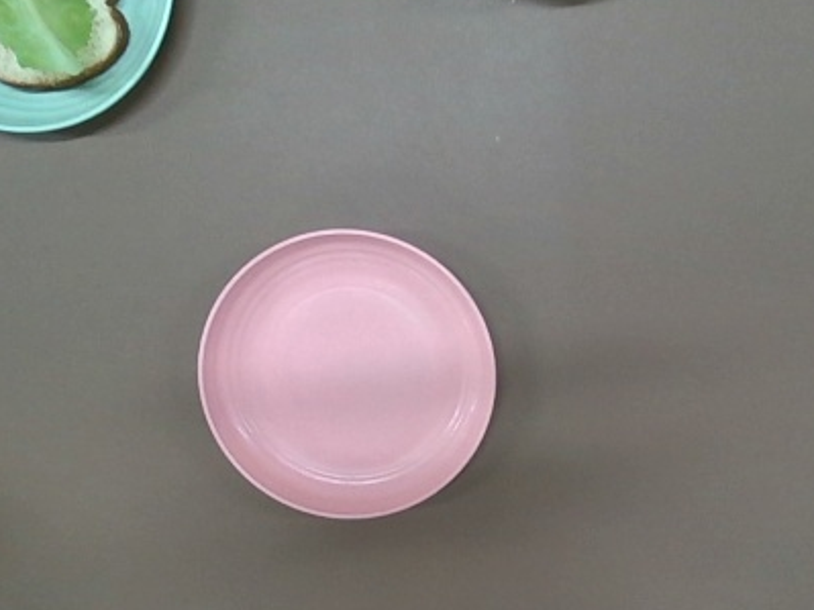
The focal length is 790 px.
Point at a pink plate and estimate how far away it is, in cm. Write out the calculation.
Pixel: (345, 353)
Edges: (200, 374), (494, 374)
Size in the image = 494 - 200 = 294 px
Real size ≈ 19.8 cm
Distance = focal length * real size / size in the image = 790 * 19.8 / 294 = 53.2 cm
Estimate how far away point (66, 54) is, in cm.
46.0
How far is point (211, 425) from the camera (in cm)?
53.0
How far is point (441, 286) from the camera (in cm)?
52.7
